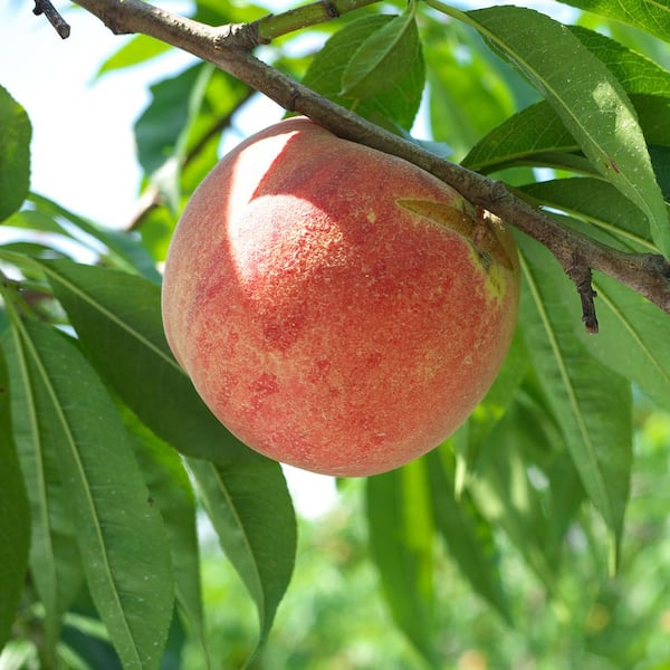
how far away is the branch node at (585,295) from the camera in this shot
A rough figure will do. 310 millimetres
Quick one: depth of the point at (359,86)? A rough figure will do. 374 millimetres
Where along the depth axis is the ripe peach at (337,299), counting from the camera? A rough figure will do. 308 millimetres
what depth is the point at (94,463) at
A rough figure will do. 387 millimetres
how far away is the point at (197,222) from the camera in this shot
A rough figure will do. 333 millimetres
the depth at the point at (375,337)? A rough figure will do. 310 millimetres
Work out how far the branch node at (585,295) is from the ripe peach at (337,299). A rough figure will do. 51 millimetres
